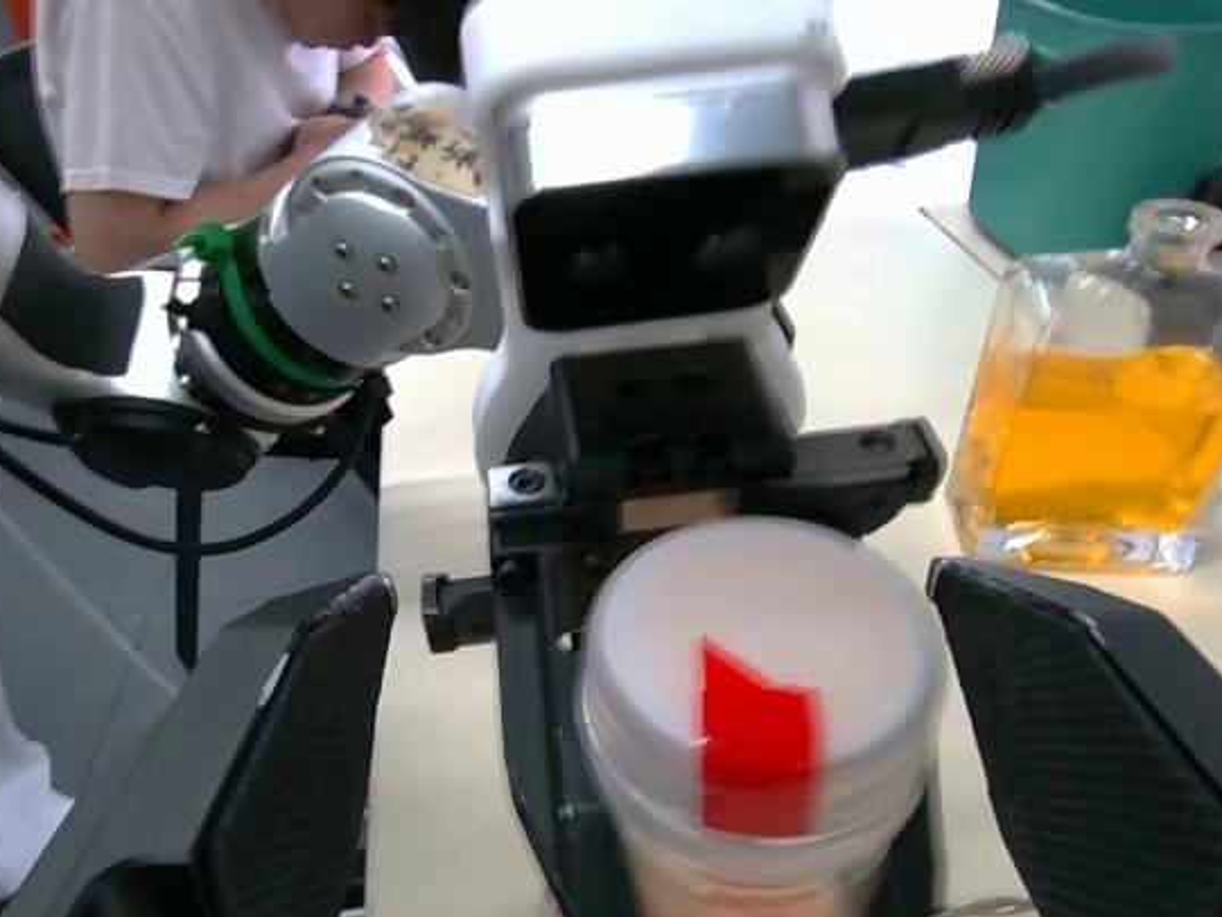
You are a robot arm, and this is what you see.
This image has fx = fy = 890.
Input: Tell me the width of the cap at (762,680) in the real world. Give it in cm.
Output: 3.5 centimetres
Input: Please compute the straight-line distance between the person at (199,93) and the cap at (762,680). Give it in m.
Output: 0.954 metres
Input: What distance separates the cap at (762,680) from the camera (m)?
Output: 0.087 metres
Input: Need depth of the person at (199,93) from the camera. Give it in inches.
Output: 33.2 inches
